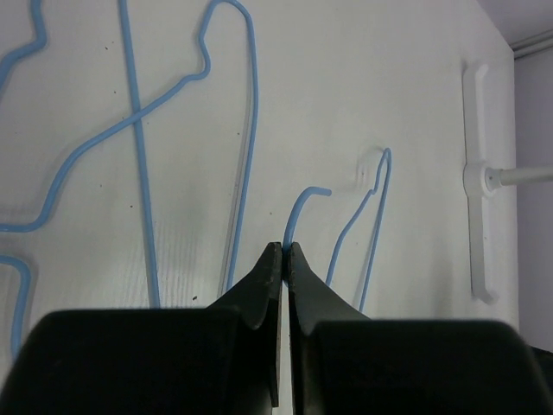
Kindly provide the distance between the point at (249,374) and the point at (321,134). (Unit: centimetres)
around 27.9 cm

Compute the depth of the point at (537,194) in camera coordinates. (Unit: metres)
around 0.677 m

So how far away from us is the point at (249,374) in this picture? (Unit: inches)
around 2.1 in

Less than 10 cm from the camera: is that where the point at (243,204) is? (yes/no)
no

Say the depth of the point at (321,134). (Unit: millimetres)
around 313 mm

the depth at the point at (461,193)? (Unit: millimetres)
around 503 mm

